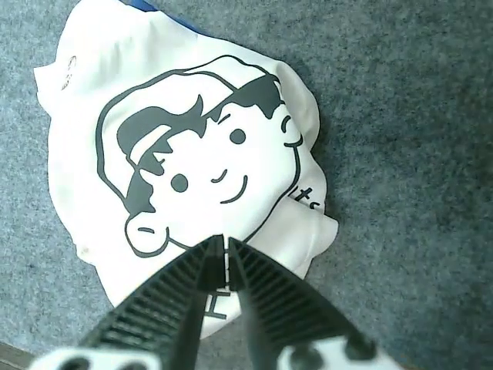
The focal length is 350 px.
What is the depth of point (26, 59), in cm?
29.0
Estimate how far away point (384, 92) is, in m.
0.24
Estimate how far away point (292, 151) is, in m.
0.19
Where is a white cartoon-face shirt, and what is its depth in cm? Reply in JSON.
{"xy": [183, 131], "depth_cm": 21.2}
